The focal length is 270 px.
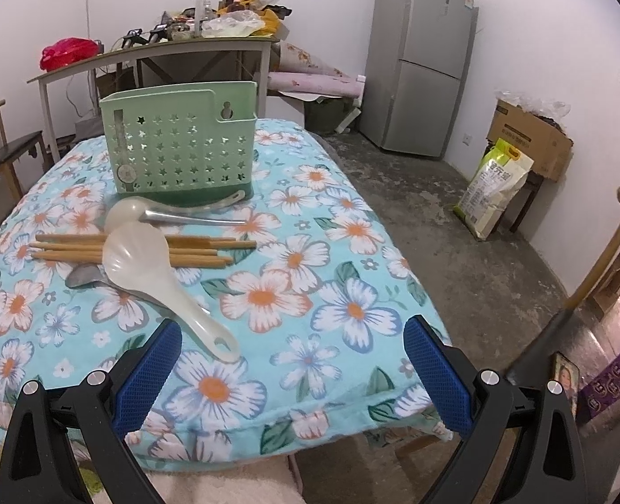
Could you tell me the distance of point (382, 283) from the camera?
24.9cm

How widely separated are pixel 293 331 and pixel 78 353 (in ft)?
0.572

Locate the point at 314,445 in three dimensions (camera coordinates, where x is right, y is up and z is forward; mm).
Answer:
(5, -129, 150)

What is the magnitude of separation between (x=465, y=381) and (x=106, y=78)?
2133 mm

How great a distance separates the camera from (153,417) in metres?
0.130

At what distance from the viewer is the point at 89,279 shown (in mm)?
193

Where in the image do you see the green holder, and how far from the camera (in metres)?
[180,148], 0.257 metres

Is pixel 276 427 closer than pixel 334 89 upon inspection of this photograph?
Yes

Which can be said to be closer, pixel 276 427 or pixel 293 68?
pixel 276 427

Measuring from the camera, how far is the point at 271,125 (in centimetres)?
52.2

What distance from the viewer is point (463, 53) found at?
144.2cm

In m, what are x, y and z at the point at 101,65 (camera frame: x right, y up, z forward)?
(-0.845, 0.773, 0.672)

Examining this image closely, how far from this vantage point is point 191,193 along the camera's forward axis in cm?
29.8

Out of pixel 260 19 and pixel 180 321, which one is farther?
pixel 260 19

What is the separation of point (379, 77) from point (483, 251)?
1505mm

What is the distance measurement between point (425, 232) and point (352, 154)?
88.4cm

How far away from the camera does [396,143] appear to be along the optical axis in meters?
1.924

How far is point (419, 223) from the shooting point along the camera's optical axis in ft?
4.231
